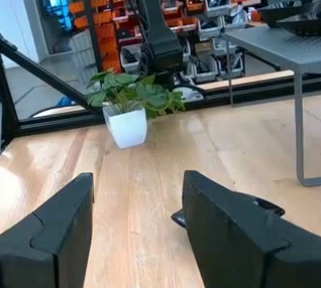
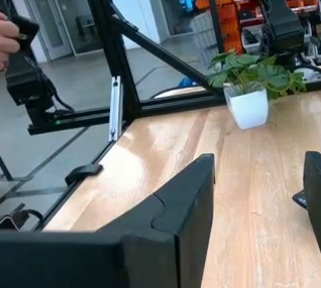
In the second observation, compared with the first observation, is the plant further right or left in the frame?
right

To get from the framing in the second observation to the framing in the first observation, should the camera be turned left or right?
right

